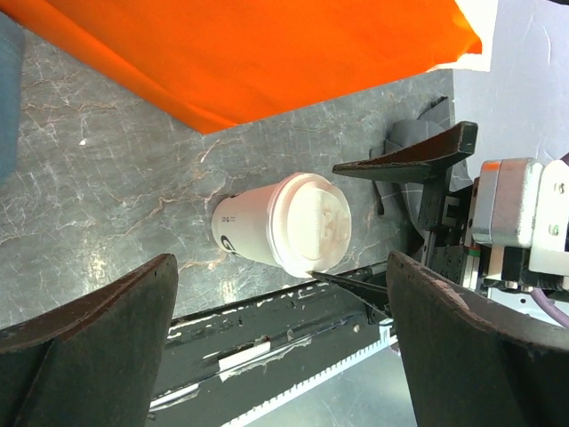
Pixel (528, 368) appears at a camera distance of 6.3cm.
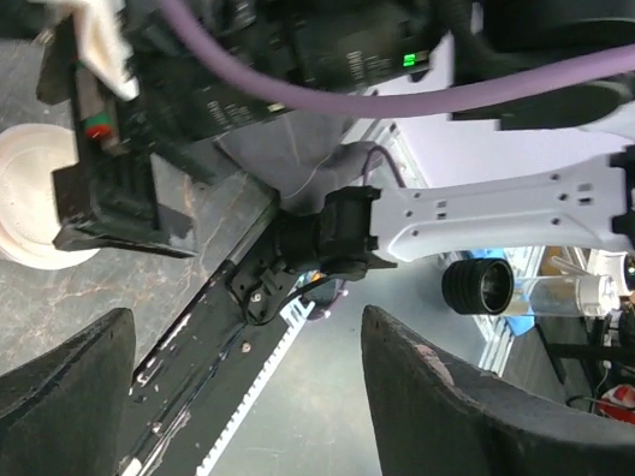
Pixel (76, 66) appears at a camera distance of 17.4cm.
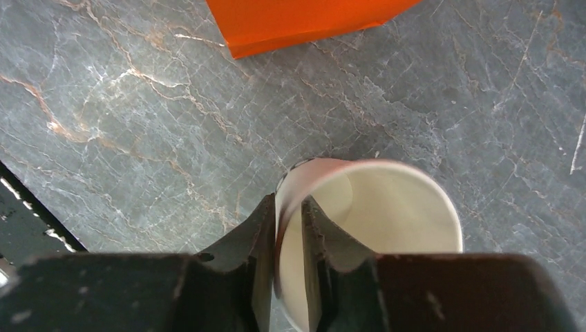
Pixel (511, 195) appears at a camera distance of 26.4cm.
